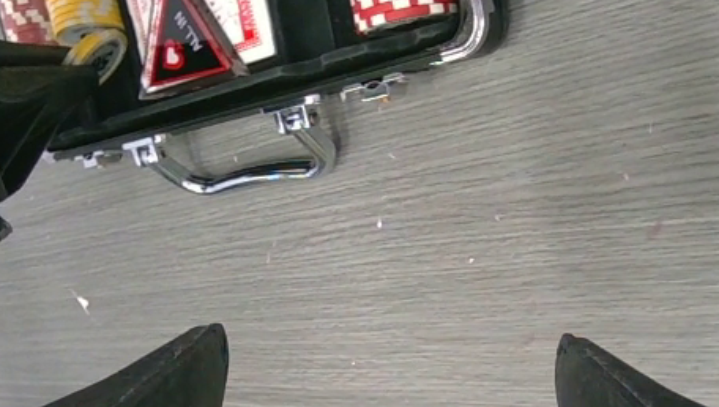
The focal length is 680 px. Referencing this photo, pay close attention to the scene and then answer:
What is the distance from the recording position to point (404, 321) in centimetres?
32.6

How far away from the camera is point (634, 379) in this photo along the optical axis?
108mm

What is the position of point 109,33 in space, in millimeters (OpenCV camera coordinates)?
(-125, -84, 359)

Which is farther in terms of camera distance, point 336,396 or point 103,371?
point 103,371

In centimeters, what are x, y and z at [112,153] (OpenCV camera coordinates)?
(-13.4, -2.6, 38.5)

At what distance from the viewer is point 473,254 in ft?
0.97

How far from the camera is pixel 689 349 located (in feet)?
0.81

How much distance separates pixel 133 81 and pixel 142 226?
10.0 cm

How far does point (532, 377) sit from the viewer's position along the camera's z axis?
0.952 feet

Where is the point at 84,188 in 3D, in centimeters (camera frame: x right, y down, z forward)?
(-17.9, -0.9, 45.8)

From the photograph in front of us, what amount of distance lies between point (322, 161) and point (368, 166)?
21 mm

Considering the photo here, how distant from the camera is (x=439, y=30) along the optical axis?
24.5cm

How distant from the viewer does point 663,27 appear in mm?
237

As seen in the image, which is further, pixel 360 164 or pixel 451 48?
pixel 360 164

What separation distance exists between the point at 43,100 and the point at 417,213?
17.9 centimetres

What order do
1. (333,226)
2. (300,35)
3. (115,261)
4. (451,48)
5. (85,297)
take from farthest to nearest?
(85,297)
(115,261)
(333,226)
(300,35)
(451,48)

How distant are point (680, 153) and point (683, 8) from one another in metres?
0.05

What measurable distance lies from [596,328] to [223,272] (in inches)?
8.51

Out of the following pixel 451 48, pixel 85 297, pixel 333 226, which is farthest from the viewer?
pixel 85 297

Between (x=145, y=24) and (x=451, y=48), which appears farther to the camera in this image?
(x=145, y=24)

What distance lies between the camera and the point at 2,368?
1.911 feet

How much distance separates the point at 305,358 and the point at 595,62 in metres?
0.21

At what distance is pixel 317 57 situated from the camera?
28.5cm
